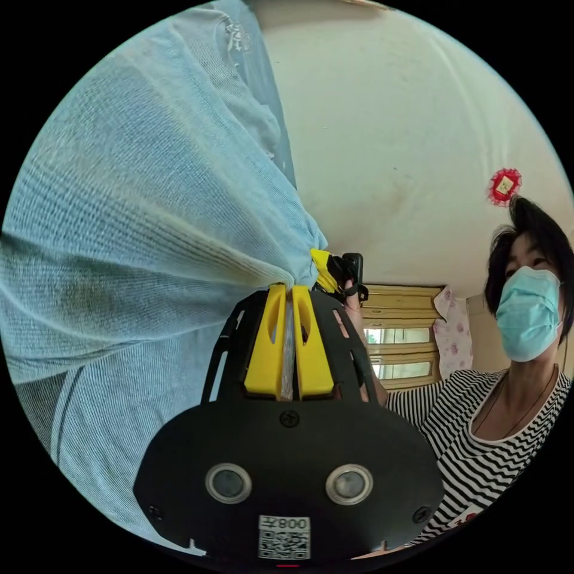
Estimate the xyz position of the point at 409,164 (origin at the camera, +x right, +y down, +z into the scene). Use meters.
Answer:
(0.554, -0.582, 0.506)

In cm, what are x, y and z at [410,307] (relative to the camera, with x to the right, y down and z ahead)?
(148.5, 18.9, 172.1)

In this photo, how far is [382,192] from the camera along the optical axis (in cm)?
71.6

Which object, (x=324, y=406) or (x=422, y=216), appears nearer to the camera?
(x=324, y=406)

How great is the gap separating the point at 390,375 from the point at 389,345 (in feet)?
1.19

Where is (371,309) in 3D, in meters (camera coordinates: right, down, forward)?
(0.949, 0.204, 1.775)

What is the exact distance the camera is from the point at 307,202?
2.873 feet

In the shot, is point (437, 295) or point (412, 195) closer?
point (412, 195)

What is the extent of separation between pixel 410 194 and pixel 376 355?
163.2 cm

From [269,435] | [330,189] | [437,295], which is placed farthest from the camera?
[437,295]

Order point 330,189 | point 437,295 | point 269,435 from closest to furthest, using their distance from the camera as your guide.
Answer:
point 269,435
point 330,189
point 437,295

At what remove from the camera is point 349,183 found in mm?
704

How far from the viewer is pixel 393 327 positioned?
5.557 feet

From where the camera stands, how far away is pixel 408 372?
1570 mm

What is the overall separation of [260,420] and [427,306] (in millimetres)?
2421

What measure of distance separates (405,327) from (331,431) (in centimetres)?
215.5

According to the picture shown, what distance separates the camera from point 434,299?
167.4 centimetres

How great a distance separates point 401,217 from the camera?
86.0 cm

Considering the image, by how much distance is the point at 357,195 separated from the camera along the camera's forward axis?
0.78m

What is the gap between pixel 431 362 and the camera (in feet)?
5.05

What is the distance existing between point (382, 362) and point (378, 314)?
0.56 meters

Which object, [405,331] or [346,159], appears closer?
[346,159]

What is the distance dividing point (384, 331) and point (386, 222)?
129.9cm
